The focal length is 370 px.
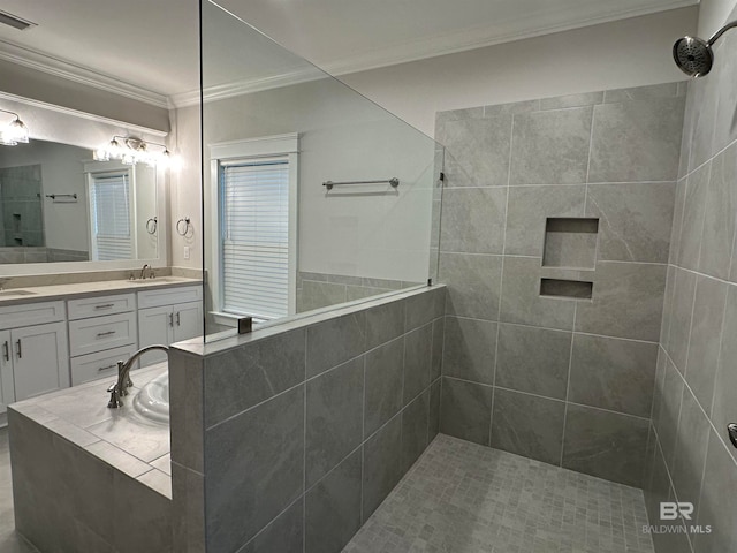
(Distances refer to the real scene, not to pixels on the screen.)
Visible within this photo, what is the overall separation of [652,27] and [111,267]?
417 cm

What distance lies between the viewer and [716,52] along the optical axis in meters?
1.32

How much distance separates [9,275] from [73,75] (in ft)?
5.42

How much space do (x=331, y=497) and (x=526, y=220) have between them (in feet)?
5.70

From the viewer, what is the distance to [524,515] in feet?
5.80

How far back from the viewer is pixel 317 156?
2061 millimetres

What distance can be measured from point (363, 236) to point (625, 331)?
1.50 metres

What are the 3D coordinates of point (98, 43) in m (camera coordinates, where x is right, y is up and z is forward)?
(-1.90, 1.64, 2.63)

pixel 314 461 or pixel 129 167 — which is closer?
pixel 314 461

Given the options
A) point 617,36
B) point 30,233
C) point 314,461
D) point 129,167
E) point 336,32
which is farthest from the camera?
point 129,167

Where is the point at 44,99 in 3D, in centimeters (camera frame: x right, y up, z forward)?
(-248, 135, 286)

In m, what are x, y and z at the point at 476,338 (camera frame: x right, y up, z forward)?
(0.68, -0.39, 2.36)

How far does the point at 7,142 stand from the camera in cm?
265

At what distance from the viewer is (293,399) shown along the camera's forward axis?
1.19m

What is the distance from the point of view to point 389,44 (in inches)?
97.5

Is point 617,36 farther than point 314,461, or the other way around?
point 617,36

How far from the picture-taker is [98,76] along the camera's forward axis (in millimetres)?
3117

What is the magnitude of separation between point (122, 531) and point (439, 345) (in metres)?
1.77

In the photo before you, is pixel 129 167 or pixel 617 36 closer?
pixel 617 36

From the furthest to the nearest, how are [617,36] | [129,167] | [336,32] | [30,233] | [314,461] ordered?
[129,167], [30,233], [336,32], [617,36], [314,461]

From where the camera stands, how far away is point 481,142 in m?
2.25

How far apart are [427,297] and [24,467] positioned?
191 centimetres

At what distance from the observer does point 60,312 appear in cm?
255
